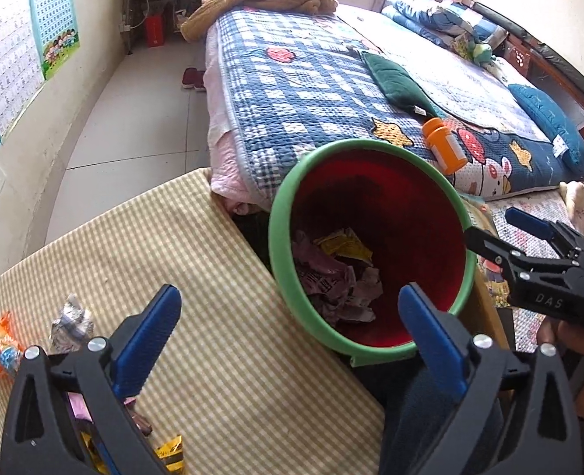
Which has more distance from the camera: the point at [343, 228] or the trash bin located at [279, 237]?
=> The point at [343, 228].
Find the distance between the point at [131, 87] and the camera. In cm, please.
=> Approximately 120.7 centimeters.
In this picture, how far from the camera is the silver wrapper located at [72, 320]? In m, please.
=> Approximately 0.207 meters.
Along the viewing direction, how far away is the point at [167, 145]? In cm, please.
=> Approximately 101.5 centimeters.
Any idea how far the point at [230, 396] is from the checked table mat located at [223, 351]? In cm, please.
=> Approximately 5.3 centimeters.
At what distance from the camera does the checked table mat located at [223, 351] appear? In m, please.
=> Approximately 0.274 meters.
